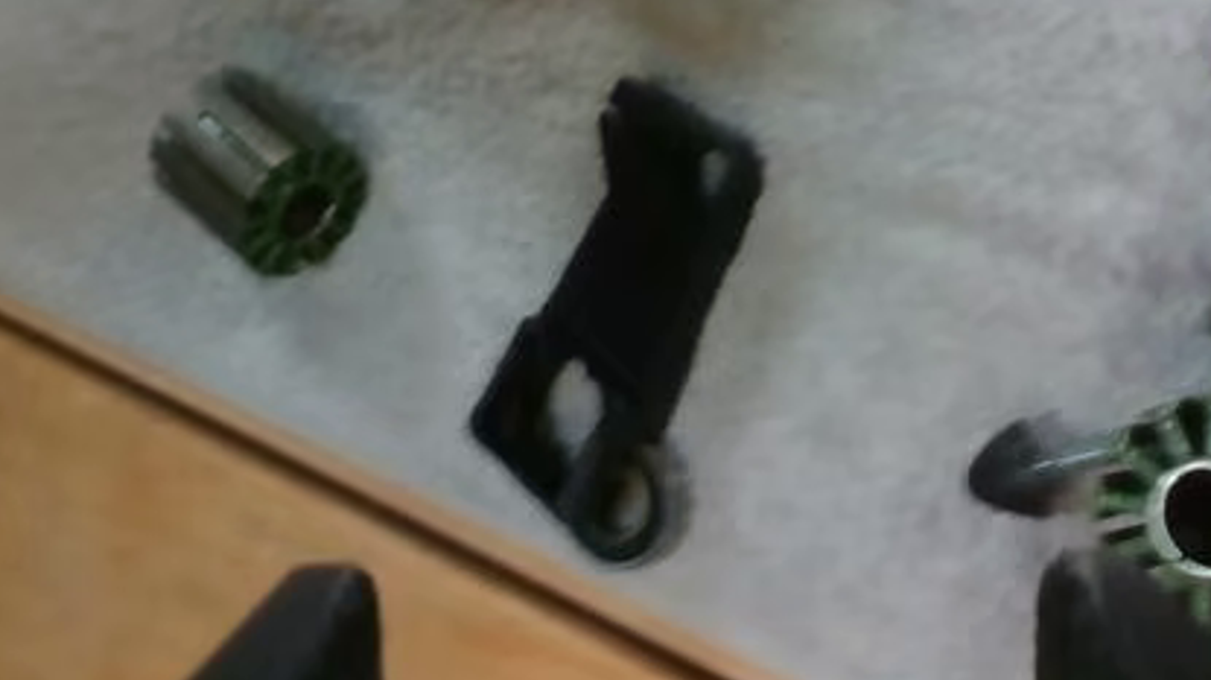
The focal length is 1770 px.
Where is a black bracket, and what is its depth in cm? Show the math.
Position in the image: (625, 316)
Endpoints: (555, 514), (722, 129)
Apparent size = √((722 − 555)² + (514 − 129)²) = 420 px
Physical size ≈ 9.4 cm
Distance = focal length × physical size ÷ apparent size = 1770 × 9.4 ÷ 420 = 39.6 cm
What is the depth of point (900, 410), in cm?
36.8
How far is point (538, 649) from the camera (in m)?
0.419
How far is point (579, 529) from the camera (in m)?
0.394
